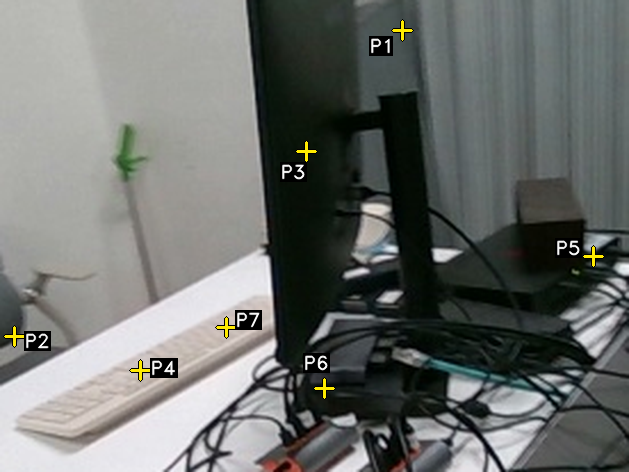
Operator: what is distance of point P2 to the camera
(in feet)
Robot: about 6.9 ft
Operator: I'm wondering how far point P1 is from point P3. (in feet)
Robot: about 6.3 ft
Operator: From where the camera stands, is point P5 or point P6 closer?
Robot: point P6
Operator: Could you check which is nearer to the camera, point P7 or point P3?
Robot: point P3
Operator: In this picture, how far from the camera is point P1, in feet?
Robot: about 8.7 ft
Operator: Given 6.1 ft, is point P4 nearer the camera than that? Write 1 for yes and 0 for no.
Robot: 1
